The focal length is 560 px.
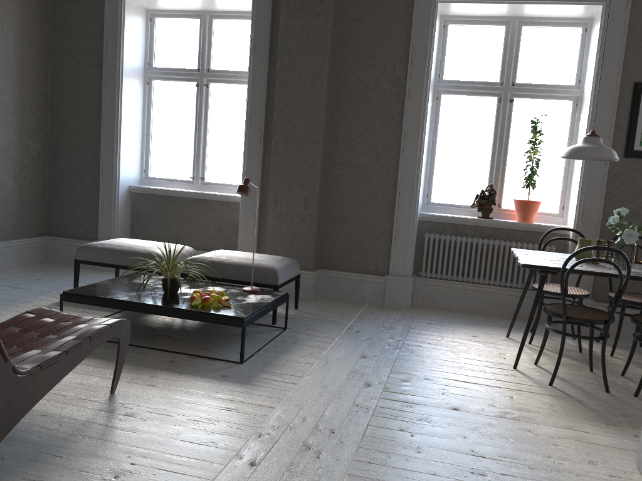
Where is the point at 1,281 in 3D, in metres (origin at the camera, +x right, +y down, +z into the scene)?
(-3.09, 0.37, 5.00)

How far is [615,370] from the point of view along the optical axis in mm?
3901

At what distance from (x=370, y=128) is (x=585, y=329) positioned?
8.53ft

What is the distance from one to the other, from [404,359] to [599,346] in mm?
1806

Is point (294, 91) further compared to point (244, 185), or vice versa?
point (294, 91)

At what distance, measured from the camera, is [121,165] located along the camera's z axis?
5747 mm

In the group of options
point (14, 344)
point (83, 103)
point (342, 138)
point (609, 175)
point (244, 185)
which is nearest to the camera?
point (14, 344)

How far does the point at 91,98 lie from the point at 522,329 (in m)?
4.79

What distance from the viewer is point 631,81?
4594 mm

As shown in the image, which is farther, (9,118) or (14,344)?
(9,118)

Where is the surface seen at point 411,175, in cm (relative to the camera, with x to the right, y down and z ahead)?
(60, -59, 504)

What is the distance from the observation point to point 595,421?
2995 millimetres

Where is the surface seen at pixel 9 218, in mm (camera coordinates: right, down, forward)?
(-3317, -214, 5495)

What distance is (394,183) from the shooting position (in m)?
5.11

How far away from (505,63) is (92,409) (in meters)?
4.43

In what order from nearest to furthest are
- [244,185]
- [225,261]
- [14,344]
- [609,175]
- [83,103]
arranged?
[14,344]
[244,185]
[225,261]
[609,175]
[83,103]

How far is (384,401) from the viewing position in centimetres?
304

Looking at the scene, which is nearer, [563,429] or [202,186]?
[563,429]

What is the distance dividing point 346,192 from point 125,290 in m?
2.22

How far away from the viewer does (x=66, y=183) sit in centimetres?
588

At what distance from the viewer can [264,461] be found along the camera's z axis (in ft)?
7.61

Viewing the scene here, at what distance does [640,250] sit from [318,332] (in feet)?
9.23

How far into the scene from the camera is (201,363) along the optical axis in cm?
338
